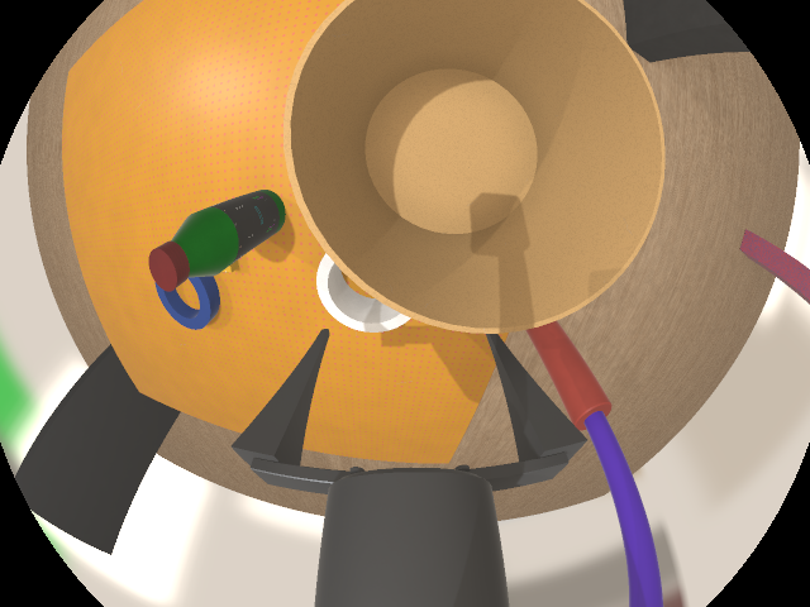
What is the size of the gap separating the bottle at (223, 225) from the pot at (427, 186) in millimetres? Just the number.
88

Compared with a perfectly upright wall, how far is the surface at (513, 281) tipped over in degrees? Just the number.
0

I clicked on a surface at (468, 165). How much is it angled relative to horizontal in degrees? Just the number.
0

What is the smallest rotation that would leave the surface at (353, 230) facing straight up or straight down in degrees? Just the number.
90

